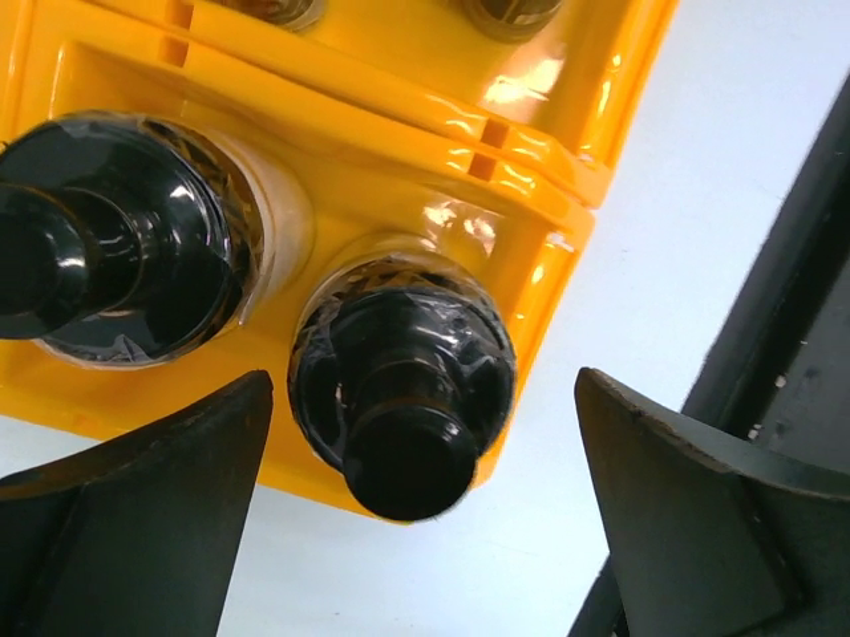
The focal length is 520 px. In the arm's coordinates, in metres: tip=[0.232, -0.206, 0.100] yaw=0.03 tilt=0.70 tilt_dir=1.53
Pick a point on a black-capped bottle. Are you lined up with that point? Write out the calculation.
Black-capped bottle: at (149, 231)
Going straight down, the gripper lands at: (423, 373)
Error right in the picture ≈ -0.056 m
Error up in the picture ≈ 0.042 m
Picture right, in the arm's axes = (cos(yaw), sin(yaw)) = (cos(0.03), sin(0.03)) = (1.000, 0.030)
Picture up, in the arm's axes = (-sin(yaw), cos(yaw)) = (-0.030, 1.000)
Move = error right × picture right + error up × picture up = -0.056 × (1.000, 0.030) + 0.042 × (-0.030, 1.000) = (-0.057, 0.040) m
Target = tip + move = (0.232, -0.206) + (-0.057, 0.040) = (0.175, -0.166) m
Distance to move = √((-0.057)² + 0.040²) = 0.070 m
Lined up (within 0.02 m)? 0.070 ≥ 0.02, so no
